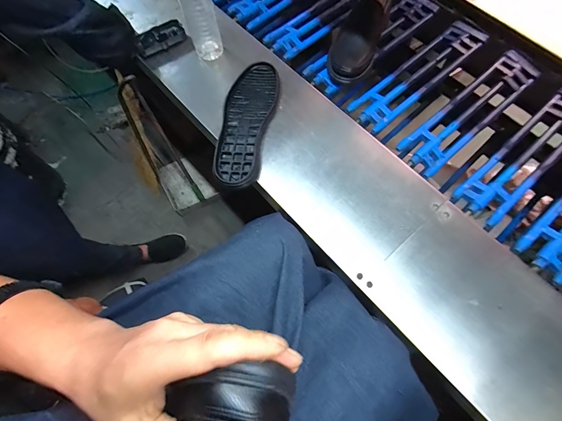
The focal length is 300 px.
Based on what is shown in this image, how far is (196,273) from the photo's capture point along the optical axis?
447mm

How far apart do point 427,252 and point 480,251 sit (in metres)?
0.085

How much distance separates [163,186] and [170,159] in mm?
162

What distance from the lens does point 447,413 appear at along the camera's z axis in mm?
1005

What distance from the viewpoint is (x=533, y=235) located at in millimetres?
543

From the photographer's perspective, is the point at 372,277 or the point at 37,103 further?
the point at 37,103

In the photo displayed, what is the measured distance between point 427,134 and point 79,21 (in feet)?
2.309

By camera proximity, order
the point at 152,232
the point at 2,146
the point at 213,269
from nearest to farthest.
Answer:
the point at 213,269 < the point at 2,146 < the point at 152,232

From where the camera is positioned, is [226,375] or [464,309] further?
[464,309]

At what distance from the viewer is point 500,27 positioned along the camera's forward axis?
2.332 ft

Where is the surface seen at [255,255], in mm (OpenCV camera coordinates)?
(-38, 68, 459)

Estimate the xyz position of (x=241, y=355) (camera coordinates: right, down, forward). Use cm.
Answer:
(-2.4, 8.6, 17.9)

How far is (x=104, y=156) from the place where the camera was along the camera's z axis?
1.505 meters

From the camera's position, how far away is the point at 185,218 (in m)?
1.363

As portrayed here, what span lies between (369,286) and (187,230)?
3.434 ft

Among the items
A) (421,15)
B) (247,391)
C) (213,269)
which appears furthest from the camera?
(421,15)

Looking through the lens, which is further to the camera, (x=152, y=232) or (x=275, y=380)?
(x=152, y=232)

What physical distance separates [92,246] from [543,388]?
1.199 m

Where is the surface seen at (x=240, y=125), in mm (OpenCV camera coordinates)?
(-79, -168, 605)

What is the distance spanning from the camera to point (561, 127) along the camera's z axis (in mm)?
629

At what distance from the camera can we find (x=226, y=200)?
136.0 cm

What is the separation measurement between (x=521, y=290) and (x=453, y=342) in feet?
0.467

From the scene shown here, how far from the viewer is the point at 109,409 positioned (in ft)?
0.597
